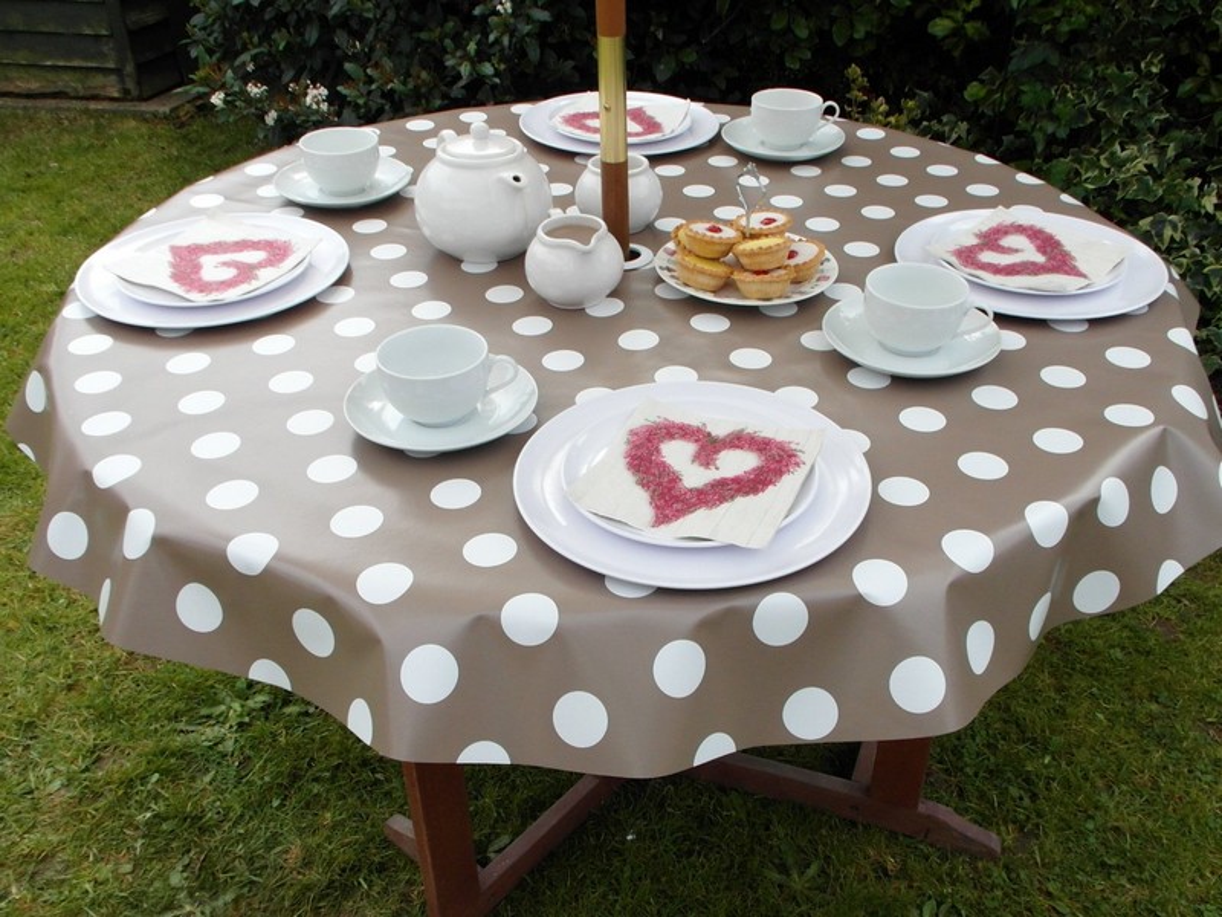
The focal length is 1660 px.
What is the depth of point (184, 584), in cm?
125.2
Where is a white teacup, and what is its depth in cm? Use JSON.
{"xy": [440, 373], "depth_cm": 137.3}
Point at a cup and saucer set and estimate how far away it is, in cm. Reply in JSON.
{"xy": [439, 392], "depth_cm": 130.2}
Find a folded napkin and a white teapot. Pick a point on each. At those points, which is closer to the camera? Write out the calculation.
Folded napkin: pixel (700, 474), depth ≈ 126.7 cm
White teapot: pixel (481, 196), depth ≈ 157.5 cm
Compare the depths: 126.7 < 157.5
Answer: folded napkin
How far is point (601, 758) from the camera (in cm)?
117.3
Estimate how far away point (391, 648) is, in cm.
117.4
